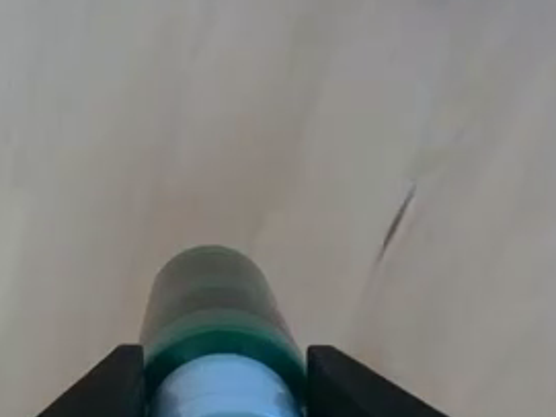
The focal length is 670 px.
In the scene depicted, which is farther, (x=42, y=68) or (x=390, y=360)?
(x=390, y=360)

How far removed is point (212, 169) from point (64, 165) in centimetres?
6.1

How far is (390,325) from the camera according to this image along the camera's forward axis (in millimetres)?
287

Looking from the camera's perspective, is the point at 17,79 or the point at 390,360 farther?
the point at 390,360

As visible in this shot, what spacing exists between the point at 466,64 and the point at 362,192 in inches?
2.52

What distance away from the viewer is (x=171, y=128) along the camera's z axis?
0.27 metres

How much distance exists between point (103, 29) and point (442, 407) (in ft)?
0.69

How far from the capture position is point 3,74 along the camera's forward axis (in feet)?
0.85

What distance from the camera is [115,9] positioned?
0.26m

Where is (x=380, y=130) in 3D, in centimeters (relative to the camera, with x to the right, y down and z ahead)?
(3.9, -3.1, 28.1)

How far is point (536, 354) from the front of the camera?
29.6cm

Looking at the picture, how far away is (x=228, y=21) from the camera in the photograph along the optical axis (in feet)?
0.89

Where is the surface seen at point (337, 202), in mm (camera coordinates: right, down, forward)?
(23, -2, 281)

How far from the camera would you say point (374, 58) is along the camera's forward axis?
27.9cm

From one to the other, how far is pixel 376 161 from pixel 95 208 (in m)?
0.12

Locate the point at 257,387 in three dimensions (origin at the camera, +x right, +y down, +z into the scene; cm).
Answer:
(-0.3, 2.5, 9.3)

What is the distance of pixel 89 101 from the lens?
0.27m

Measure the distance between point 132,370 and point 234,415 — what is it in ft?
0.05

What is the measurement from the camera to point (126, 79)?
0.27 m

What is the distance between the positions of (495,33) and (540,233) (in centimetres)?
8.2

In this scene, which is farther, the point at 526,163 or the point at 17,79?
the point at 526,163
